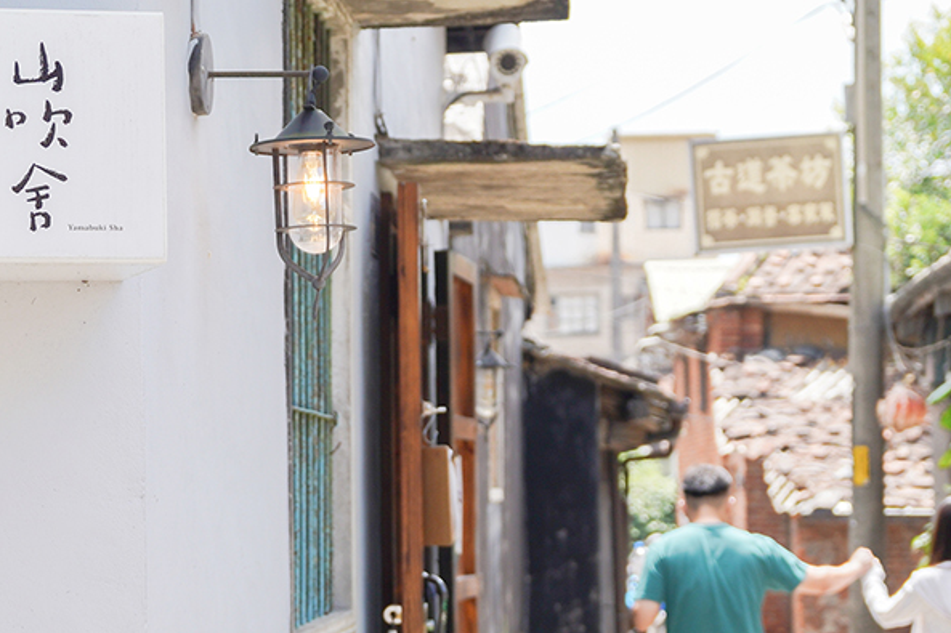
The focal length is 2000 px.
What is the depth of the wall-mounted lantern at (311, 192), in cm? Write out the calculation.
Edges: (316, 102), (317, 286)
True size ~ 40.5 cm
Size in pixels = sqrt((317 - 316)**2 + (286 - 102)**2) = 184 px
Depth = focal length * true size / size in pixels = 2000 * 40.5 / 184 = 440.2 cm
